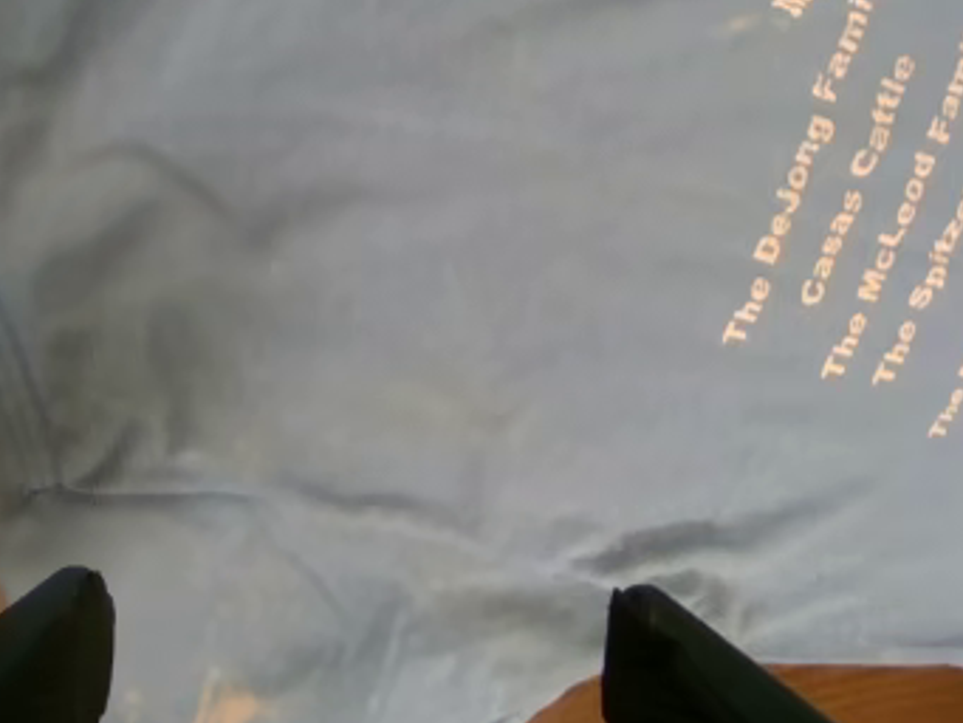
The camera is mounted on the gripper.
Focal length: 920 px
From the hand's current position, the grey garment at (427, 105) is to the right.
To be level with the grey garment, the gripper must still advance 5.9 inches.
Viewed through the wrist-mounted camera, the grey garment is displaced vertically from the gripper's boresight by 0.6 inches up.
